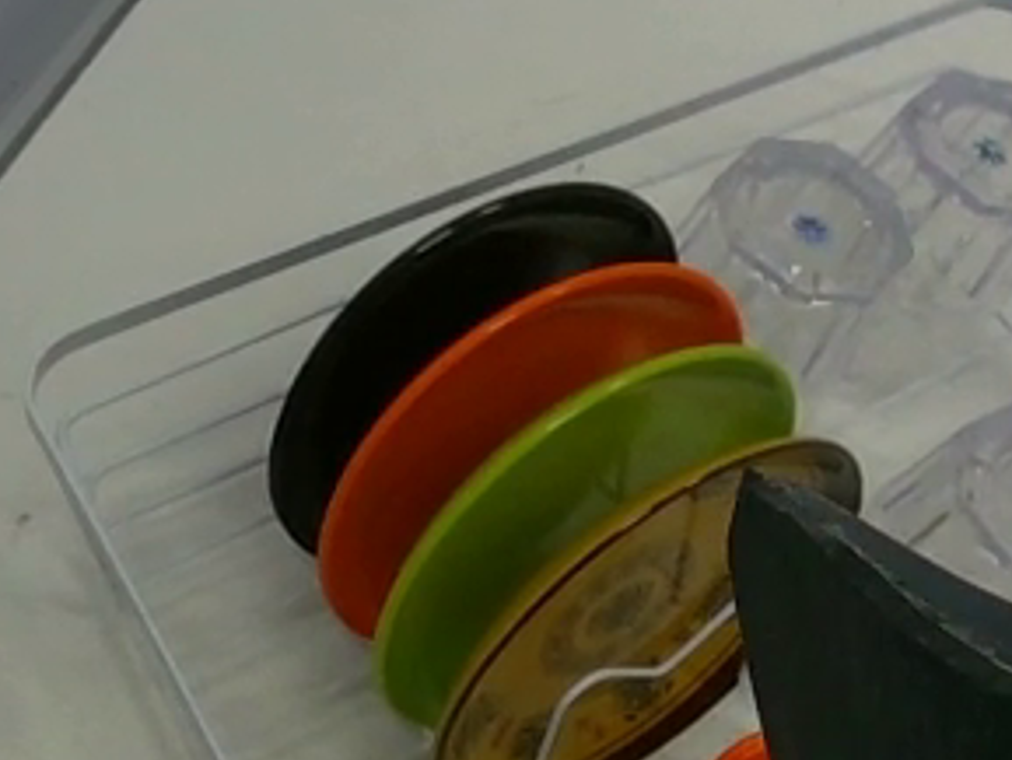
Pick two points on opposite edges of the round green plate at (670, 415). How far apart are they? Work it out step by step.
True span ≈ 13.4 cm
Edges: (375, 662), (754, 351)
Span in the image = sqrt((754 - 375)^2 + (662 - 351)^2) = 490 px
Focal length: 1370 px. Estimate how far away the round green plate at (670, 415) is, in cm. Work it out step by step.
Depth = focal length * true span / span in the image = 1370 * 13.4 / 490 = 37.5 cm
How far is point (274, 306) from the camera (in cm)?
52.0
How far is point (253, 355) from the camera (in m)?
0.507
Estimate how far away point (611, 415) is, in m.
0.353
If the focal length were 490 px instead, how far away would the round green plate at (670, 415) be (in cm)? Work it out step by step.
Depth = focal length * true span / span in the image = 490 * 13.4 / 490 = 13.4 cm
